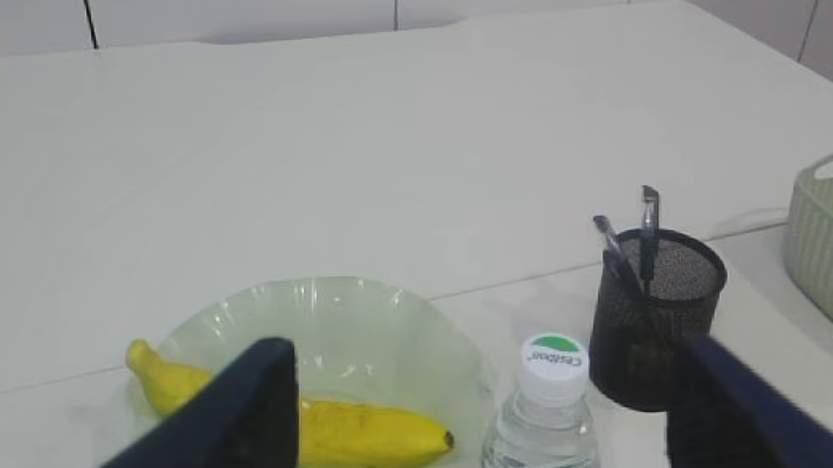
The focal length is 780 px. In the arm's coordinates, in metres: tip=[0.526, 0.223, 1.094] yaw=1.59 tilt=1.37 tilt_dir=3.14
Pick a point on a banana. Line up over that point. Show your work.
Banana: at (349, 432)
Going straight down, the gripper lands: below the picture
Offset right in the picture ≈ -0.050 m
Offset up in the picture ≈ 0.240 m
Picture right, in the arm's axes = (cos(yaw), sin(yaw)) = (cos(1.59), sin(1.59)) = (-0.019, 1.000)
Picture up, in the arm's axes = (-sin(yaw), cos(yaw)) = (-1.000, -0.019)
Move = offset right × picture right + offset up × picture up = -0.050 × (-0.019, 1.000) + 0.240 × (-1.000, -0.019) = (-0.239, -0.055) m
Target = tip + move = (0.526, 0.223) + (-0.239, -0.055) = (0.287, 0.168) m
Distance to move = √((-0.239)² + (-0.055)²) = 0.245 m
Lined up before the move (within 0.02 m)? 0.245 ≥ 0.02, so no
